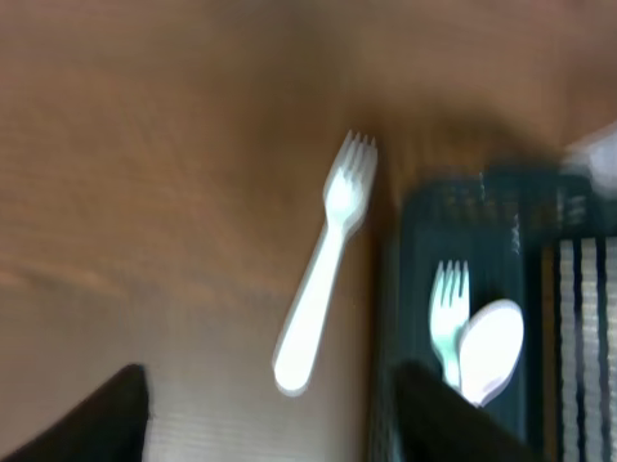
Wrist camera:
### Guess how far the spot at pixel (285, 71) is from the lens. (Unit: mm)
The camera sees the spot at pixel (285, 71) at a depth of 286 mm.

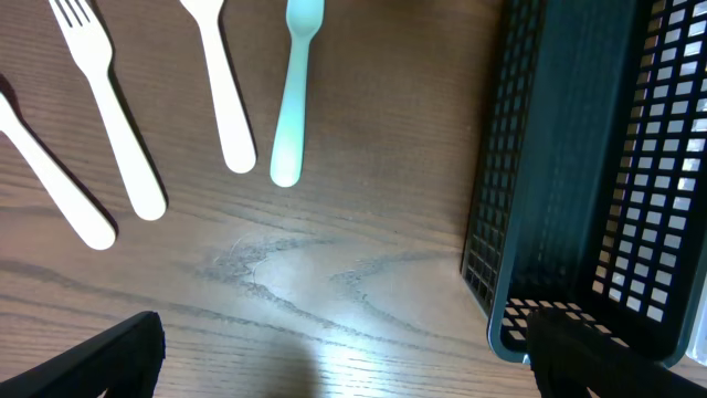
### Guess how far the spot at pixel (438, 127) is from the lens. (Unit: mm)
The camera sees the spot at pixel (438, 127) at a depth of 273 mm.

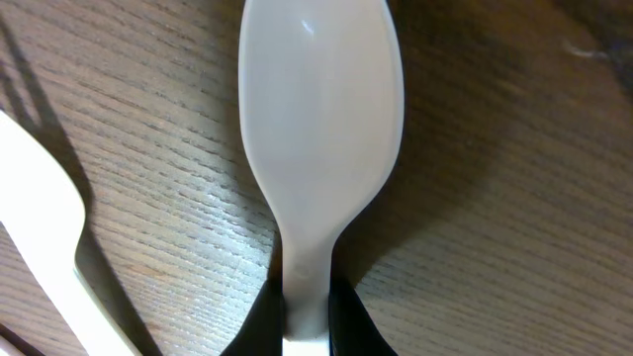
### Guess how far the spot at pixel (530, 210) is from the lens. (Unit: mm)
The camera sees the spot at pixel (530, 210) at a depth of 78 mm.

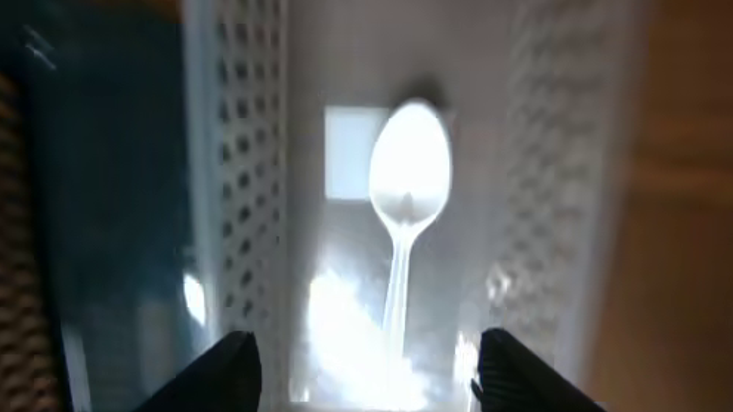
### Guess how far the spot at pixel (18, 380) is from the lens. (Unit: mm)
The camera sees the spot at pixel (18, 380) at a depth of 234 mm.

